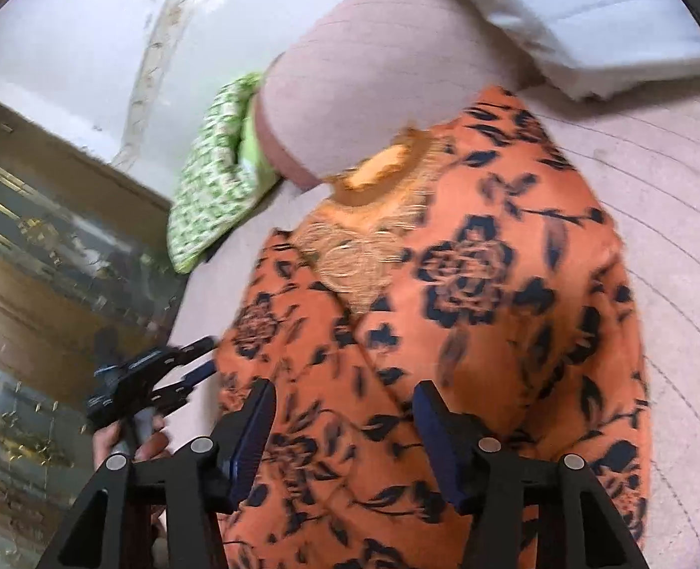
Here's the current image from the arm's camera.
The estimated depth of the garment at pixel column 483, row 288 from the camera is sixteen centimetres.
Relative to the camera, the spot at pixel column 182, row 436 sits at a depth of forty-six centimetres.
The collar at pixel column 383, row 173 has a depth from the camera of thirty-four centimetres.
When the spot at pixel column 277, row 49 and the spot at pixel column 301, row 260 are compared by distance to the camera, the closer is the spot at pixel column 301, row 260.
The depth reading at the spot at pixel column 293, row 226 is fifty-one centimetres.
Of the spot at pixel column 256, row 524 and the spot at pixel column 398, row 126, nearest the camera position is the spot at pixel column 256, row 524.
